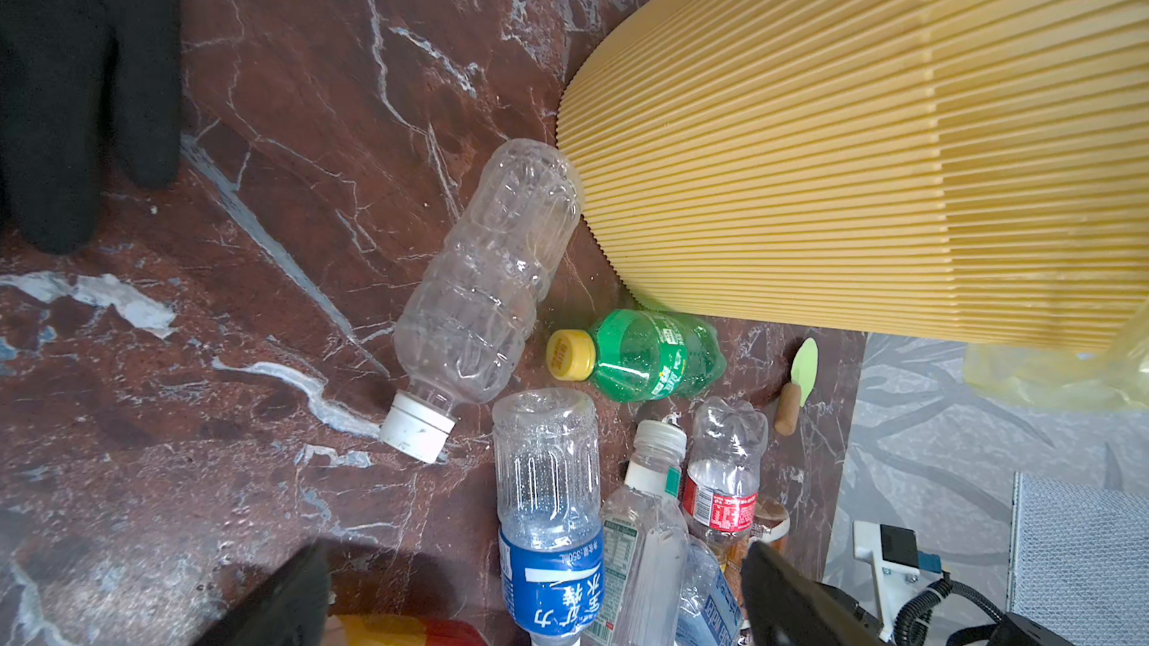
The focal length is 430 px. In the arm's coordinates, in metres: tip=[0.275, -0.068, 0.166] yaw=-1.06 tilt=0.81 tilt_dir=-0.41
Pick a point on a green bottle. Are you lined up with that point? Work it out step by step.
Green bottle: at (649, 354)
Spot straight below the gripper: (327, 431)
Error right in the picture ≈ 0.177 m
Error up in the picture ≈ 0.030 m
Picture right, in the arm's axes = (cos(yaw), sin(yaw)) = (cos(-1.06), sin(-1.06)) = (0.489, -0.872)
Picture up, in the arm's axes = (-sin(yaw), cos(yaw)) = (0.872, 0.489)
Move = error right · picture right + error up · picture up = 0.177 · (0.489, -0.872) + 0.030 · (0.872, 0.489) = (0.113, -0.140) m
New position = tip + move = (0.275, -0.068) + (0.113, -0.140) = (0.388, -0.208) m
Length of the move = √(0.113² + (-0.140)²) = 0.180 m
Lined up (within 0.02 m)? 0.180 ≥ 0.02, so no
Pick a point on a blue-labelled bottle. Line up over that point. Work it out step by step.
Blue-labelled bottle: at (547, 455)
Spot straight below the gripper: (327, 431)
Error right in the picture ≈ 0.097 m
Error up in the picture ≈ -0.018 m
Picture right, in the arm's axes = (cos(yaw), sin(yaw)) = (cos(-1.06), sin(-1.06)) = (0.489, -0.872)
Picture up, in the arm's axes = (-sin(yaw), cos(yaw)) = (0.872, 0.489)
Move = error right · picture right + error up · picture up = 0.097 · (0.489, -0.872) + (-0.018) · (0.872, 0.489) = (0.032, -0.093) m
New position = tip + move = (0.275, -0.068) + (0.032, -0.093) = (0.307, -0.161) m
Length of the move = √(0.032² + (-0.093)²) = 0.098 m
Lined up before the move (within 0.02 m)? 0.098 ≥ 0.02, so no
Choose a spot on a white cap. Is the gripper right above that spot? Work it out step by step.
White cap: at (415, 431)
Spot straight below the gripper: (327, 431)
Error right in the picture ≈ 0.026 m
Error up in the picture ≈ 0.004 m
Picture right, in the arm's axes = (cos(yaw), sin(yaw)) = (cos(-1.06), sin(-1.06)) = (0.489, -0.872)
Picture up, in the arm's axes = (-sin(yaw), cos(yaw)) = (0.872, 0.489)
Move = error right · picture right + error up · picture up = 0.026 · (0.489, -0.872) + 0.004 · (0.872, 0.489) = (0.016, -0.021) m
New position = tip + move = (0.275, -0.068) + (0.016, -0.021) = (0.291, -0.089) m
Length of the move = √(0.016² + (-0.021)²) = 0.026 m
Lined up (within 0.02 m)? 0.026 ≥ 0.02, so no
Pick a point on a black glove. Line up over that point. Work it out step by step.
Black glove: at (74, 9)
Spot straight below the gripper: (327, 431)
Error right in the picture ≈ -0.083 m
Error up in the picture ≈ 0.150 m
Picture right, in the arm's axes = (cos(yaw), sin(yaw)) = (cos(-1.06), sin(-1.06)) = (0.489, -0.872)
Picture up, in the arm's axes = (-sin(yaw), cos(yaw)) = (0.872, 0.489)
Move = error right · picture right + error up · picture up = -0.083 · (0.489, -0.872) + 0.150 · (0.872, 0.489) = (0.090, 0.146) m
New position = tip + move = (0.275, -0.068) + (0.090, 0.146) = (0.365, 0.078) m
Length of the move = √(0.090² + 0.146²) = 0.172 m
Lined up before the move (within 0.02 m)? 0.172 ≥ 0.02, so no
